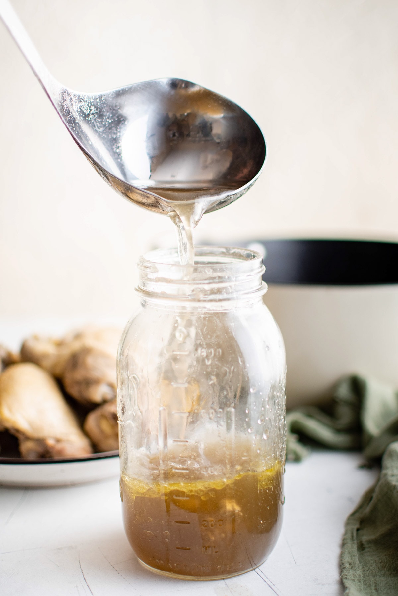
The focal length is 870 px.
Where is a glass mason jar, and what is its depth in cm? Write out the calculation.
Position in the image: (201, 417)
Edge pixels: (201, 250), (201, 578)
Apparent size = 578 - 250 = 328 px
Actual size ~ 18.2 cm
Depth = focal length * actual size / apparent size = 870 * 18.2 / 328 = 48.3 cm
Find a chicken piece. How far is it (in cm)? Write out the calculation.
Position in the image: (79, 362)
Edge pixels: (23, 342), (115, 374)
Apparent size = sqrt((115 - 23)**2 + (374 - 342)**2) = 97 px
Actual size ~ 6.7 cm
Depth = focal length * actual size / apparent size = 870 * 6.7 / 97 = 60.1 cm
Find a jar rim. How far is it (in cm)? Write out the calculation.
Position in the image: (201, 274)
Edge pixels: (139, 276), (262, 272)
Apparent size = sqrt((262 - 139)**2 + (276 - 272)**2) = 123 px
Actual size ~ 6.7 cm
Depth = focal length * actual size / apparent size = 870 * 6.7 / 123 = 47.4 cm
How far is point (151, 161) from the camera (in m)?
0.501
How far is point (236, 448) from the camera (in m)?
0.486
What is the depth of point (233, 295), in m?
0.477
